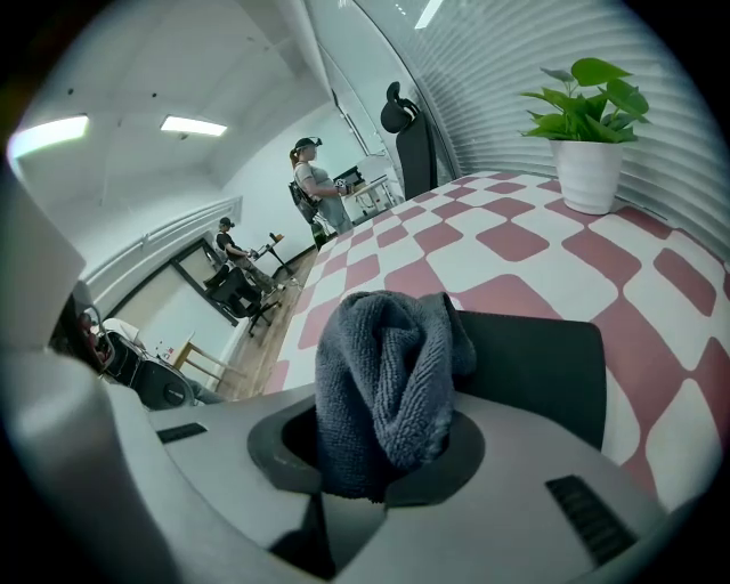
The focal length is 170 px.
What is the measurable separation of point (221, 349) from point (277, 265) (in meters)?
2.215

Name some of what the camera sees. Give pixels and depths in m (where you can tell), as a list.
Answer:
- folded grey cloth [389, 365]: 0.067 m
- checked tabletop [502, 244]: 0.173 m
- black notebook [530, 361]

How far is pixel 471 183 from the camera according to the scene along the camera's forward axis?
38.6cm

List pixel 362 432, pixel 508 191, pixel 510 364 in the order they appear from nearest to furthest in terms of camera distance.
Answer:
pixel 362 432, pixel 510 364, pixel 508 191

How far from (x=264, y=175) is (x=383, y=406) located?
4302 mm

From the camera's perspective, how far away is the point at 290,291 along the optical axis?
9.114ft

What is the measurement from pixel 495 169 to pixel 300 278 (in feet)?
9.890

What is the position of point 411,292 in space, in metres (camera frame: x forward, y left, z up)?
(0.194, -0.051, -0.001)

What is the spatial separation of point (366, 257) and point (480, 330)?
25.2 centimetres

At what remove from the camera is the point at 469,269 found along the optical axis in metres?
0.173

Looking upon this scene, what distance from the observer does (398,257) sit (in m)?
0.268

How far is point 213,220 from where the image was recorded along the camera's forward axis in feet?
8.660

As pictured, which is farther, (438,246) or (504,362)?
(438,246)

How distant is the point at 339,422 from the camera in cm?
6.2

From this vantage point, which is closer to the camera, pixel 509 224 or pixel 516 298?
pixel 516 298

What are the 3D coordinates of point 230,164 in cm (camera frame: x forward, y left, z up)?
(258.1, 289.5, 271.7)

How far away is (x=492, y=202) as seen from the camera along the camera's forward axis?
257mm

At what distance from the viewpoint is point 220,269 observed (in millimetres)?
1548
